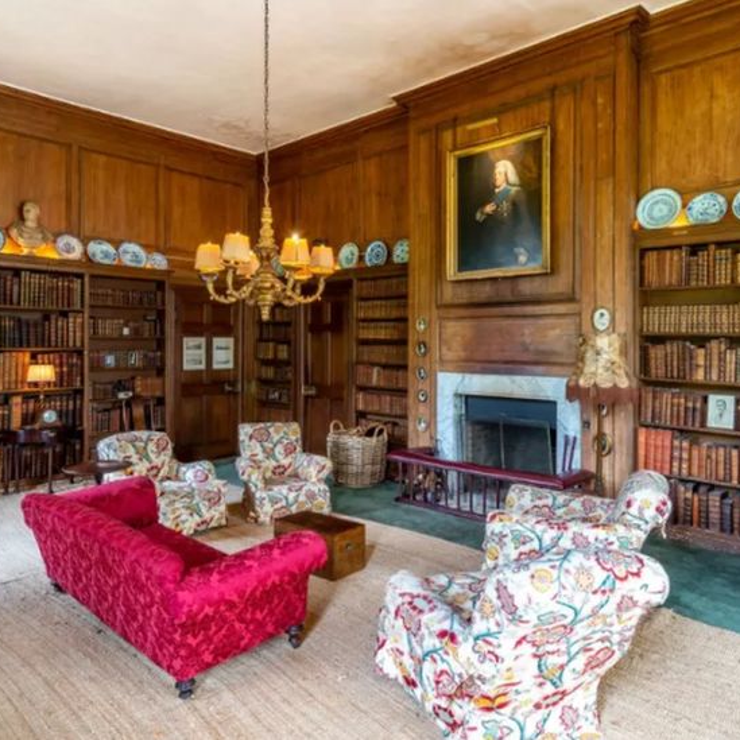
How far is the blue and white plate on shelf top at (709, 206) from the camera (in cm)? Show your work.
Endpoints: (685, 207), (728, 207)
True size ≈ 32.8 cm
Size in pixels = 728 − 685 = 43 px
Focal length ≈ 610 px
Distance from the camera = focal length × true size ÷ size in pixels = 610 × 32.8 ÷ 43 = 465.3 cm
